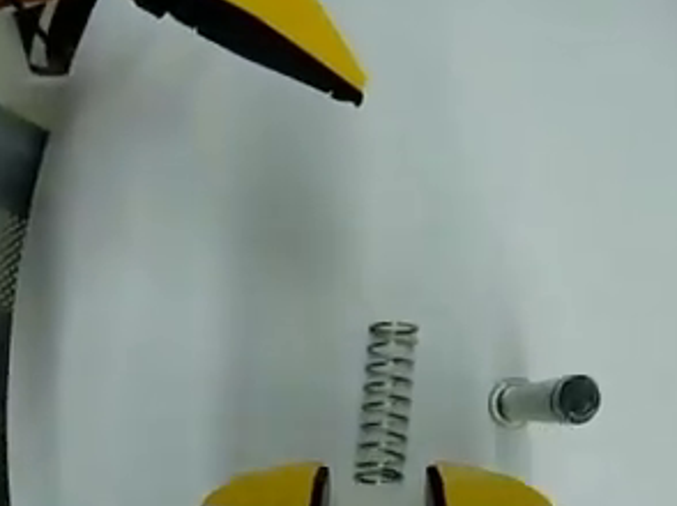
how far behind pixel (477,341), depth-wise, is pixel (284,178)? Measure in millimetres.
25 millimetres
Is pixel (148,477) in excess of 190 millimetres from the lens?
nope
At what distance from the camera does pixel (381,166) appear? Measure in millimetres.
178 millimetres
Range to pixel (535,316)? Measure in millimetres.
155 millimetres
